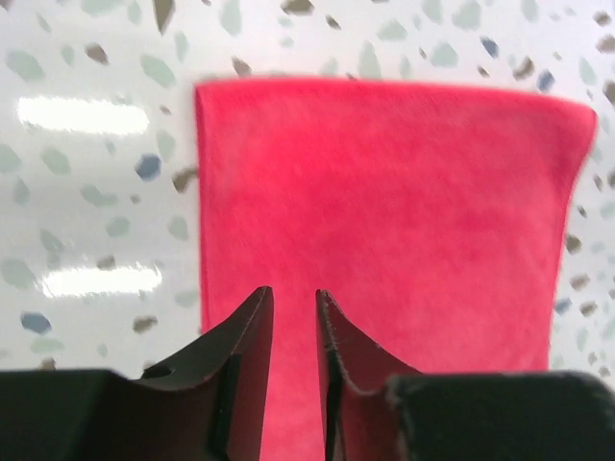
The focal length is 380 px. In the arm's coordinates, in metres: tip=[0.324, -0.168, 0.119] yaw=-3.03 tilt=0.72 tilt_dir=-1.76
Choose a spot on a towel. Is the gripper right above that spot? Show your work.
Towel: pixel (413, 201)
Where the gripper would land: (260, 248)
Error right in the image ≈ 0.109 m
Error up in the image ≈ 0.029 m
Image right, in the arm's axes = (cos(yaw), sin(yaw)) = (cos(-3.03), sin(-3.03)) = (-0.994, -0.111)
Image up, in the arm's axes = (-sin(yaw), cos(yaw)) = (0.111, -0.994)
Move = error right × image right + error up × image up = 0.109 × (-0.994, -0.111) + 0.029 × (0.111, -0.994) = (-0.105, -0.041) m
Goal = tip + move = (0.324, -0.168) + (-0.105, -0.041) = (0.219, -0.209) m
Distance to move = √((-0.105)² + (-0.041)²) = 0.113 m
Lined up (within 0.02 m)? 0.113 ≥ 0.02, so no
